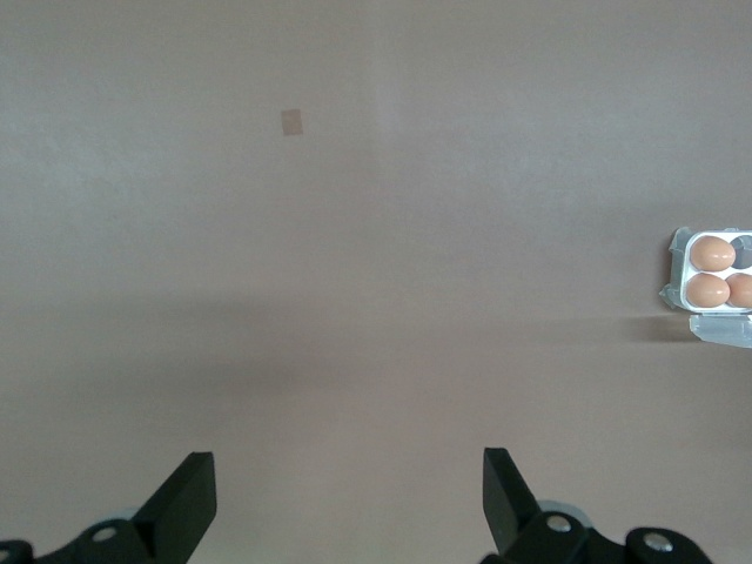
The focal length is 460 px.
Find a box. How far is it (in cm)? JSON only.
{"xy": [712, 280], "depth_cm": 53.7}
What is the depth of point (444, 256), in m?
0.58
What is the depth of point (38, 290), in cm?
58.0
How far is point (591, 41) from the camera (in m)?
0.54
